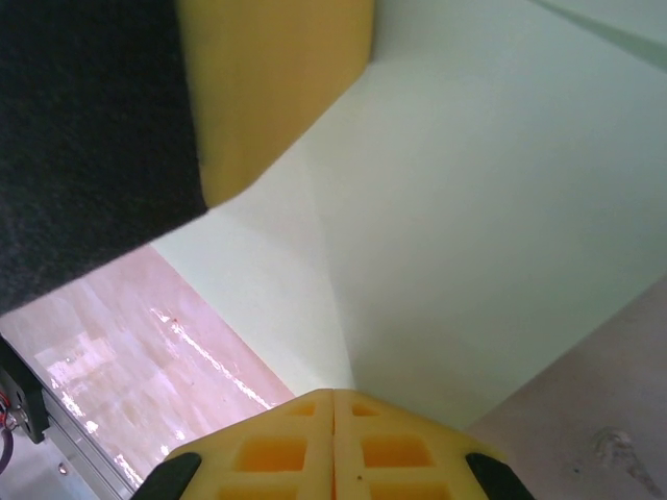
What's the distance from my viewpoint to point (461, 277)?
About 7.1 cm from the camera.
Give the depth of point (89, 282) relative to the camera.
About 16.6 cm from the camera.
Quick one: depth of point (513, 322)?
6.8 cm or so.
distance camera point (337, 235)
Roughly 8.3 cm.
